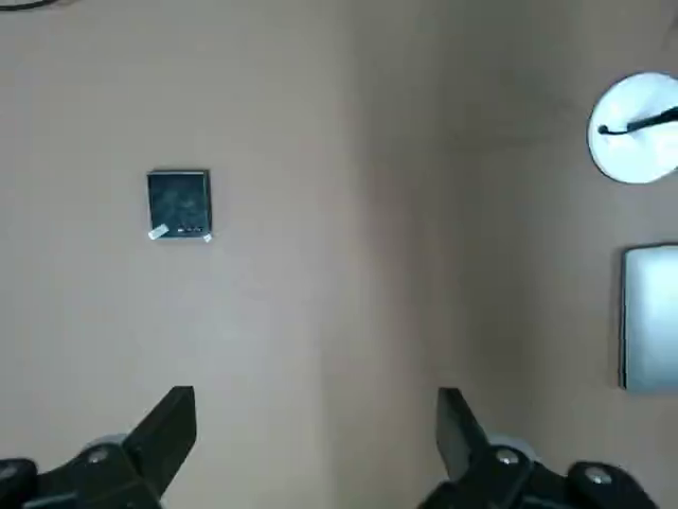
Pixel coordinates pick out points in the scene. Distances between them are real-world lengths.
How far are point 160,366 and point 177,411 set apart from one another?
0.493 metres

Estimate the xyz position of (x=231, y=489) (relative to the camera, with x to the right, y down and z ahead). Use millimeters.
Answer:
(-159, 333, 593)

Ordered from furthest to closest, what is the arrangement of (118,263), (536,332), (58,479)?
(536,332)
(118,263)
(58,479)

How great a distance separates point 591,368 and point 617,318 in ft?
0.265

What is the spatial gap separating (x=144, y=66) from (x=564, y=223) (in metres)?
0.585

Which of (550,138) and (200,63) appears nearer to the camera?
(200,63)

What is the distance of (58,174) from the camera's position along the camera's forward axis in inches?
20.57

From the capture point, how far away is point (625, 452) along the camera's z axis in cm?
61.5

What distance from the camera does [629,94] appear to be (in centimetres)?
53.5

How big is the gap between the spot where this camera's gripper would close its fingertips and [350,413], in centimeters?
46.1

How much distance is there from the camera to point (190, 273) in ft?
1.801

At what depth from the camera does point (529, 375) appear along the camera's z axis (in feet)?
1.941

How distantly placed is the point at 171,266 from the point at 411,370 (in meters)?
0.360

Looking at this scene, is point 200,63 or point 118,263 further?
point 118,263

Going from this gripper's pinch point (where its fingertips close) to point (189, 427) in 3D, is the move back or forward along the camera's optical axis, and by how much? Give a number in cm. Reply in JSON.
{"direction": "back", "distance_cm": 1.9}

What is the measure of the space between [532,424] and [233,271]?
1.593ft

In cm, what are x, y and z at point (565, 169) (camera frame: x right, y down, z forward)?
(30.2, -12.3, 55.0)

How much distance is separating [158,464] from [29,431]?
625 millimetres

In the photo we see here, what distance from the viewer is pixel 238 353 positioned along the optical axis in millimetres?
567

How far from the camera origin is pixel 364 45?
1.686 feet

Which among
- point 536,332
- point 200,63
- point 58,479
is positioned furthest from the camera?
point 536,332

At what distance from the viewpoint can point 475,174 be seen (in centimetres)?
54.6

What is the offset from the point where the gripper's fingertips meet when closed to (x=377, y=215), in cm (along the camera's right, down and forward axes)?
(5.7, -11.0, 39.2)

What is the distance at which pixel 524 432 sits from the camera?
0.604m

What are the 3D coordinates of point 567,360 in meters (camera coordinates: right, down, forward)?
(0.328, 0.144, 0.591)

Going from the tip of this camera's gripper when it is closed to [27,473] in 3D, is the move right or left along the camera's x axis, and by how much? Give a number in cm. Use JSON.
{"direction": "left", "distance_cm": 6.3}

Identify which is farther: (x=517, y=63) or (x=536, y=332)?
(x=536, y=332)
